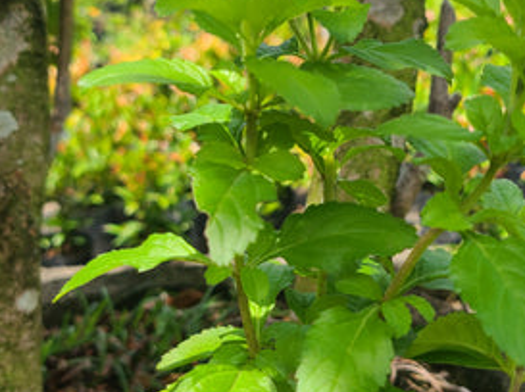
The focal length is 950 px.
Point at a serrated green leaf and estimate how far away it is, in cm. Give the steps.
Position in the image: (135, 260)
Opposite edges: (54, 296), (191, 245)
Size in the image = √((191 − 54)² + (296 − 245)²) = 146 px
Real size ≈ 8.0 cm
Distance = focal length × real size ÷ size in the image = 950 × 8.0 ÷ 146 = 52.1 cm
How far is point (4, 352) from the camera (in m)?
0.761
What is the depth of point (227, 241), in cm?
42.6
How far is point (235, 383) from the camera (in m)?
0.480
